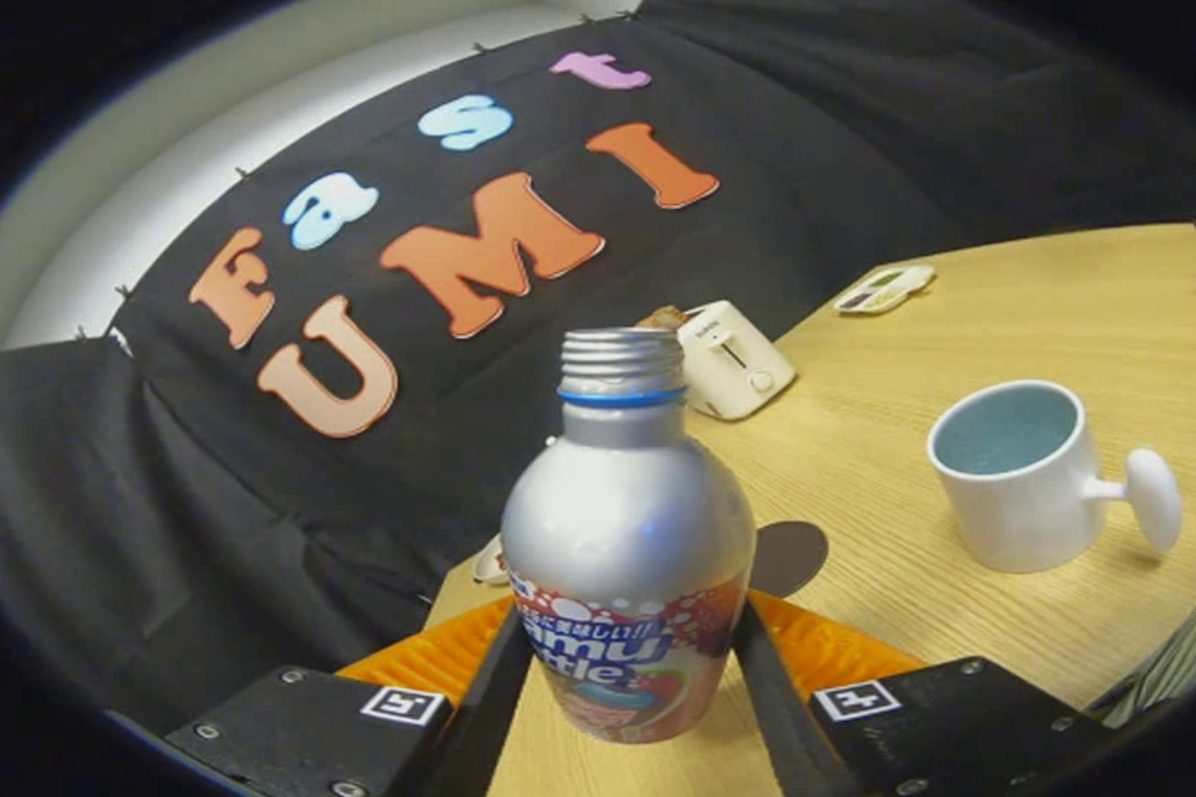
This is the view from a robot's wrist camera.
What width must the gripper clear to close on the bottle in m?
0.06 metres
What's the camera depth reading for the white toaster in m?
0.53 metres
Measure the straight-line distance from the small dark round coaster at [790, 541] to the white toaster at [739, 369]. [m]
0.28 metres
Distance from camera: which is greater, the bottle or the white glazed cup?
the white glazed cup
